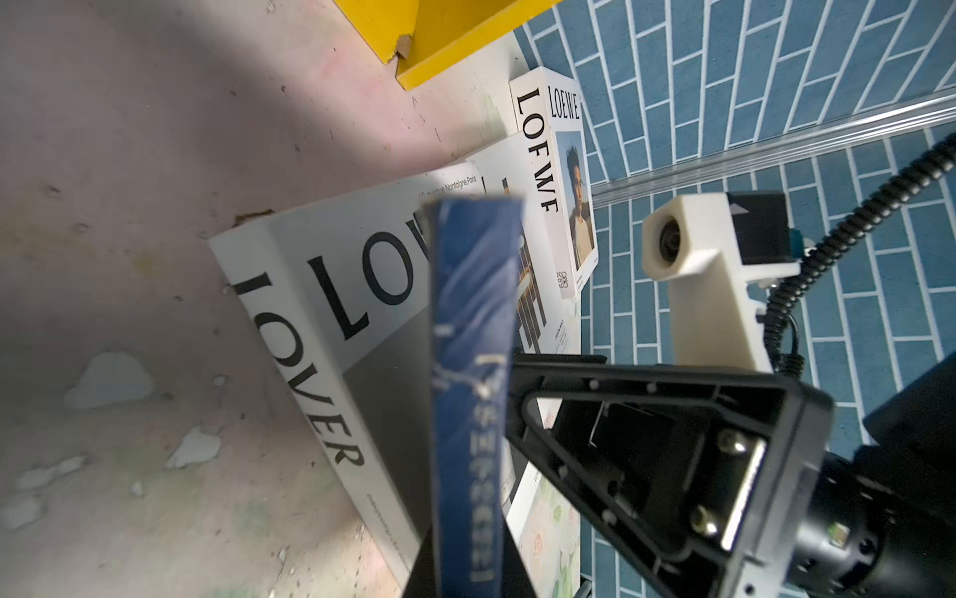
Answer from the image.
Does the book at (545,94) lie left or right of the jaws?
Right.
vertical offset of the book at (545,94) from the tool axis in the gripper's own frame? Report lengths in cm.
Up: 14.0 centimeters.
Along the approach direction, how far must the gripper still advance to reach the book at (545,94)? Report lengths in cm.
About 40.7 centimeters.
